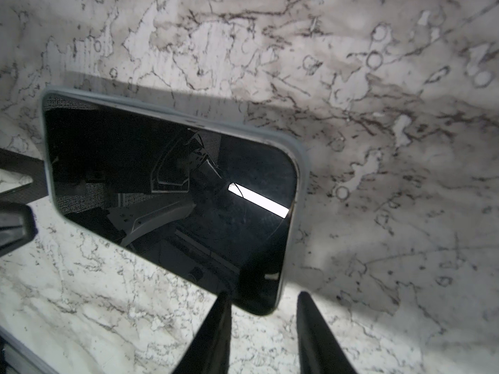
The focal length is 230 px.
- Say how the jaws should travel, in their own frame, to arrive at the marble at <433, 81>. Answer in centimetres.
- Right by 5.8 cm, up by 7.8 cm, forward by 2.1 cm
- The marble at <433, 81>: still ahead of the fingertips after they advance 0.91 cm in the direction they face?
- Yes
